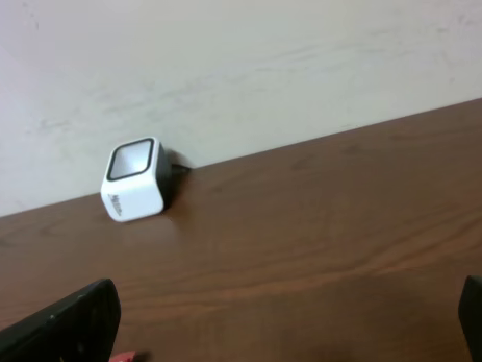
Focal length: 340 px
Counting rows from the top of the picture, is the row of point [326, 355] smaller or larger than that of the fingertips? Larger.
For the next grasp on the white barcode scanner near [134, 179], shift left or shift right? Left.
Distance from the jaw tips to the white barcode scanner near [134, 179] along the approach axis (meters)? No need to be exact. 0.37 m.
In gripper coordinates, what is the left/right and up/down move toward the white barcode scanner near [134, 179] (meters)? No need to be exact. Left 0.22 m / down 0.12 m.
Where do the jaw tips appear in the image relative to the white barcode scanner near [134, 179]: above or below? Below.
